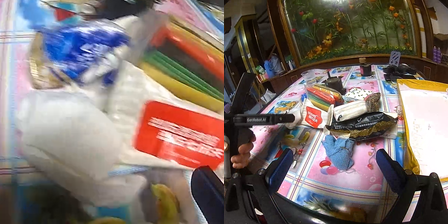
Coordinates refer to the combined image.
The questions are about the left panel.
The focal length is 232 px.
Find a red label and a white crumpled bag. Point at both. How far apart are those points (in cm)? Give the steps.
Red label: at (186, 133), depth ≈ 15.2 cm
White crumpled bag: at (73, 138), depth ≈ 14.6 cm
Offset in the image plane ≈ 7.8 cm
Depth offset = 15.2 − 14.6 = 0.6 cm
Distance = √(offset in the image plane² + depth offset²) = √(7.8² + 0.6²) = 7.8 cm
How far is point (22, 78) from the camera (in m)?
0.20
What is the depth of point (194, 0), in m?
0.39
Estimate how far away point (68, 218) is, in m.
0.14
